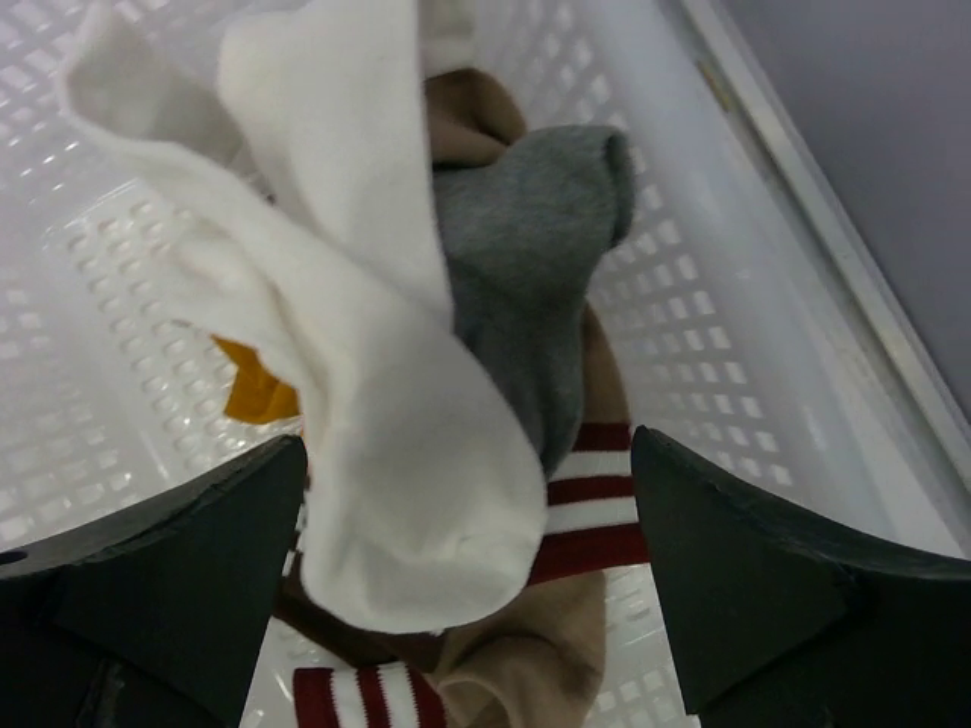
Along where the gripper points, the separation between its tips and the grey cloth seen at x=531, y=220 is 6.0 centimeters.
The forward offset of the basket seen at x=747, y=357 from the gripper's fingertips along the gripper's axis is 2.1 centimeters.
Centering the tool tip on the basket calls for a sideways translation of 7.3 centimeters to the right.
